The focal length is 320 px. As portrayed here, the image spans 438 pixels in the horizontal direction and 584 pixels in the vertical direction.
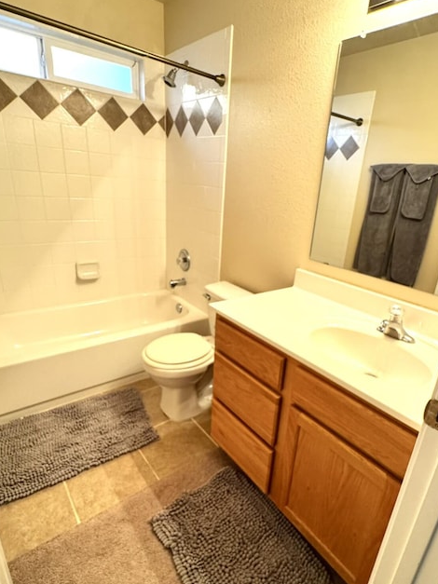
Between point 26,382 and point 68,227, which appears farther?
point 68,227

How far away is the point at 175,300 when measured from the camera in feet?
8.58

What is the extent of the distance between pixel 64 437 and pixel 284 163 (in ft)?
5.92

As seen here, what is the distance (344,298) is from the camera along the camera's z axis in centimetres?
136

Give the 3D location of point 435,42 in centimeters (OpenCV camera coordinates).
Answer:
(71, -81, 102)

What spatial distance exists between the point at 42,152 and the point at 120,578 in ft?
7.40

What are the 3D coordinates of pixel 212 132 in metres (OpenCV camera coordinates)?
(-0.03, -0.96, 2.00)

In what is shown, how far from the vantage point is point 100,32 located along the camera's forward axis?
2.10m

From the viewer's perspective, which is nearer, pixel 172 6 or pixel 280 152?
pixel 280 152

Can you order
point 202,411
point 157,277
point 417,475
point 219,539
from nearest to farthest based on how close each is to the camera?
point 417,475 < point 219,539 < point 202,411 < point 157,277

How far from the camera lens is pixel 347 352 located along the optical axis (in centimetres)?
121

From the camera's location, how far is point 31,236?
2248 mm

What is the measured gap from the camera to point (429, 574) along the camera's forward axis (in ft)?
1.94

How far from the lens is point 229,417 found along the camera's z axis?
1416 millimetres

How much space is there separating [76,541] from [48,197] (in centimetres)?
193

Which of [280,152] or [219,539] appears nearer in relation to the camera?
[219,539]

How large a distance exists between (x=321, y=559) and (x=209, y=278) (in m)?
1.60

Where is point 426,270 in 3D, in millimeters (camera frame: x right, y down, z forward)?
(761, -77, 1118)

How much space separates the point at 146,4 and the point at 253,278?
1902 mm

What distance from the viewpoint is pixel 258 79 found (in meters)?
1.64

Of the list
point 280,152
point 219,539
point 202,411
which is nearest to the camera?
point 219,539

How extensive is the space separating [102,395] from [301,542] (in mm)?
1420

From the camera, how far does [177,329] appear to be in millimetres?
2228
